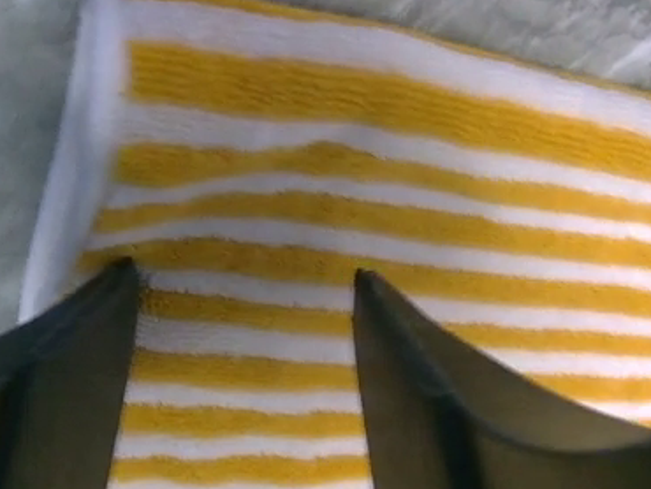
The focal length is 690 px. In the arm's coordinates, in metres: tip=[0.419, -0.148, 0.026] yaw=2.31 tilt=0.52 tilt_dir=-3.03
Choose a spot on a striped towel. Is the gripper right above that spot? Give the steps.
Striped towel: at (627, 243)
Where the gripper would land: (233, 263)
Error right in the image ≈ 0.108 m
Error up in the image ≈ -0.011 m, after correcting for the viewing angle (in raw pixels, the point is above the landing spot)
Image right, in the arm's axes = (cos(yaw), sin(yaw)) = (cos(2.31), sin(2.31)) = (-0.674, 0.739)
Image up, in the arm's axes = (-sin(yaw), cos(yaw)) = (-0.739, -0.674)
Move = error right × image right + error up × image up = 0.108 × (-0.674, 0.739) + (-0.011) × (-0.739, -0.674) = (-0.065, 0.087) m
Target = tip + move = (0.419, -0.148) + (-0.065, 0.087) = (0.354, -0.061) m
Distance to move = √((-0.065)² + 0.087²) = 0.109 m
Lined up (within 0.02 m)? 0.109 ≥ 0.02, so no
